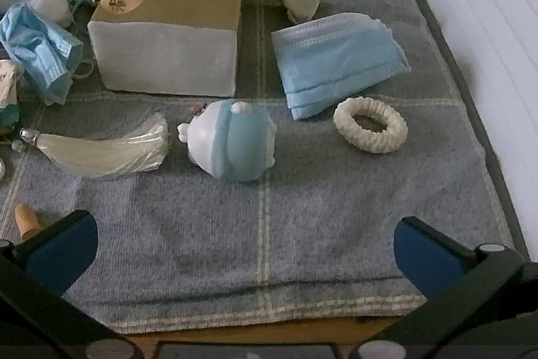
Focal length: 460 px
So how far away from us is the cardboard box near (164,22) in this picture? 27 centimeters
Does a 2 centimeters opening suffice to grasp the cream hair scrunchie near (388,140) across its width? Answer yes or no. No
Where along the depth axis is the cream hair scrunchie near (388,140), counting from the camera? 28 centimeters
